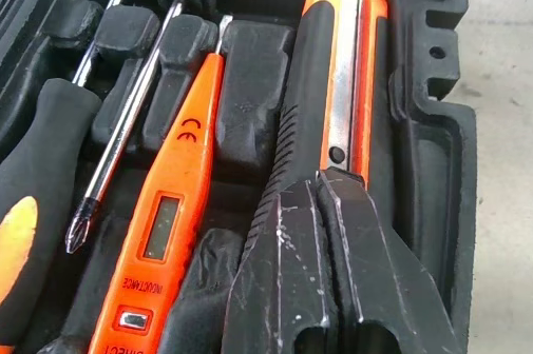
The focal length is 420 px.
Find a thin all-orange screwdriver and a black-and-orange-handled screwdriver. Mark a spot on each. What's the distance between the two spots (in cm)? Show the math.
Thin all-orange screwdriver: pixel (155, 246), depth ≈ 10.7 cm
Black-and-orange-handled screwdriver: pixel (2, 246), depth ≈ 10.5 cm
Offset in the image plane ≈ 3.9 cm
Depth offset = 10.7 - 10.5 = 0.2 cm
Total distance = √(offset in the image plane² + depth offset²) = √(3.9² + 0.2²) = 3.9 cm
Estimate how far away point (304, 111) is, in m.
0.119
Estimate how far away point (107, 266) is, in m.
0.110
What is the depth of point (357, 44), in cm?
13.5
